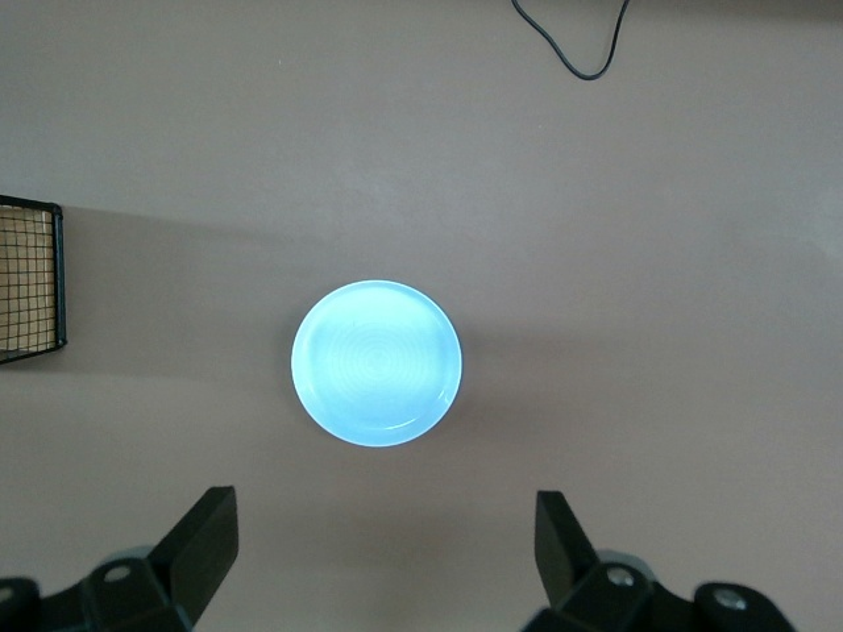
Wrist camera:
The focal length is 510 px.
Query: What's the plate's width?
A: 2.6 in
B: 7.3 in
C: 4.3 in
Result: B
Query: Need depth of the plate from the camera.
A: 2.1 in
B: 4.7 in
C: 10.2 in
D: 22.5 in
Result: D
